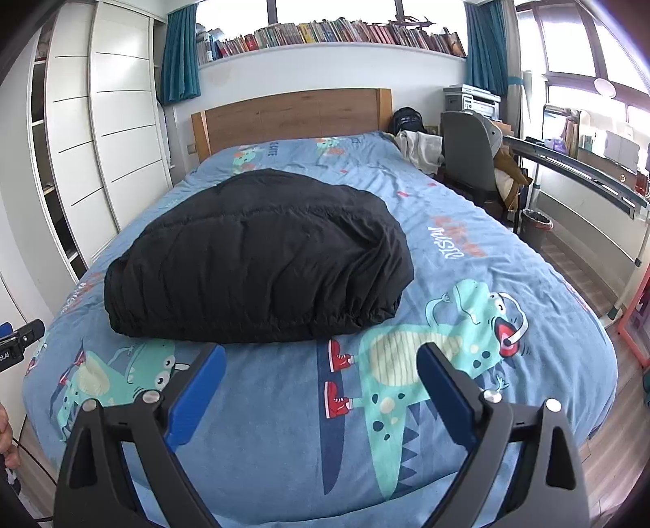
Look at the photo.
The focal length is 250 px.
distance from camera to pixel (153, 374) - 0.302 m.
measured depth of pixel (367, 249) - 0.331 m.
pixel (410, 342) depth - 0.320 m.
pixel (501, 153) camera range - 1.023 m.
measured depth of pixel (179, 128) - 1.623 m.
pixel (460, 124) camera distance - 1.075 m.
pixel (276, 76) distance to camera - 1.443 m.
